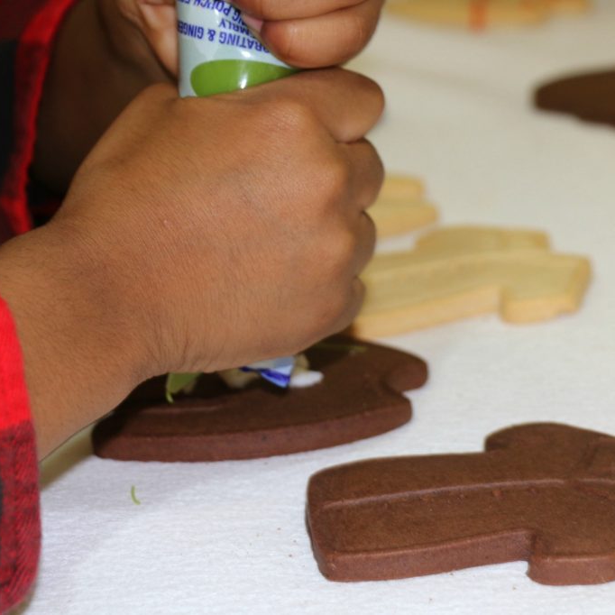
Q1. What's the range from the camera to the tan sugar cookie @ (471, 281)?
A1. The distance between the camera and the tan sugar cookie @ (471, 281) comes out to 21.1 inches.

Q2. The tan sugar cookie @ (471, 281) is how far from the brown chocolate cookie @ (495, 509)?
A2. The actual distance between the brown chocolate cookie @ (495, 509) and the tan sugar cookie @ (471, 281) is close to 5.0 inches.

